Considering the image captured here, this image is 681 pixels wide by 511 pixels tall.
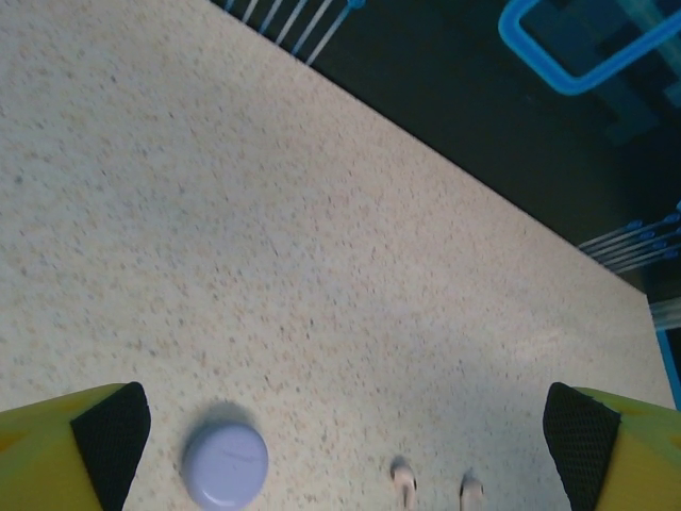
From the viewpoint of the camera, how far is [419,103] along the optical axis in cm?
46.3

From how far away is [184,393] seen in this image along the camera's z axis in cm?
25.5

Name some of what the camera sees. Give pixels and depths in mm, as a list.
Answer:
- pale pink earbuds (403,480): 311 mm
- lavender case (225,465): 235 mm

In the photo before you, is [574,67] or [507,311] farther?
[507,311]

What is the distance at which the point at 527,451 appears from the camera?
1.364 ft

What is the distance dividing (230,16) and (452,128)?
26.8 centimetres

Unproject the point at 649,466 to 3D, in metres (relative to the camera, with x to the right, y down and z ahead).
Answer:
(0.047, 0.032, 0.063)

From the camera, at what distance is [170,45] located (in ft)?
1.126

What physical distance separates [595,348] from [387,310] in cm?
37.7

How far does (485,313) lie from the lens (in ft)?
1.501

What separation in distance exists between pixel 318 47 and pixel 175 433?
37.1cm

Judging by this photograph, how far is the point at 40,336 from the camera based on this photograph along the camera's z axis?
224 mm

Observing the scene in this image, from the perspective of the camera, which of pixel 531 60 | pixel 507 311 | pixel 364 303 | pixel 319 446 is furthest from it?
pixel 507 311

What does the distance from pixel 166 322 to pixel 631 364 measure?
2.181 ft

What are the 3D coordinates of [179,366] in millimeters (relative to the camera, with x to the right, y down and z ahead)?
(-101, 70, 259)

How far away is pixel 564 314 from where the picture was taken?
55.6cm

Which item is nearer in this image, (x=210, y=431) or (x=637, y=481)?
(x=637, y=481)

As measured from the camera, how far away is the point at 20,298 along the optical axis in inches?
8.86
